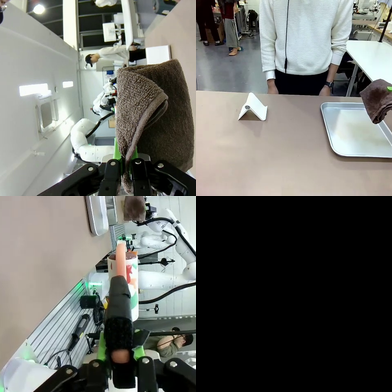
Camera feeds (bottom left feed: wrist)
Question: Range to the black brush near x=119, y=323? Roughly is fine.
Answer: About 12 centimetres

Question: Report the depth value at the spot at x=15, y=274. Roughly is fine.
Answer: About 36 centimetres

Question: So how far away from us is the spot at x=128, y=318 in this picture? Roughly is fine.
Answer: About 12 centimetres

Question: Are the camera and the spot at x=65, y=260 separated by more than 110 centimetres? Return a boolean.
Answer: False

